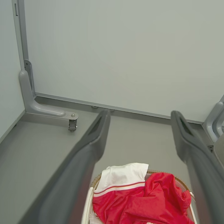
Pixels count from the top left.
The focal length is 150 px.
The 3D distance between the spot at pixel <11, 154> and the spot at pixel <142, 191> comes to 50 cm.
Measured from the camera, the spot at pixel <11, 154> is 62 cm away.
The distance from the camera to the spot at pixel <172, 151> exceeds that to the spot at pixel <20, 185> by 19 cm.
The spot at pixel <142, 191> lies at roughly 44 cm from the camera.
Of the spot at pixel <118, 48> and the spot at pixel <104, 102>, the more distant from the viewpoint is the spot at pixel <104, 102>.
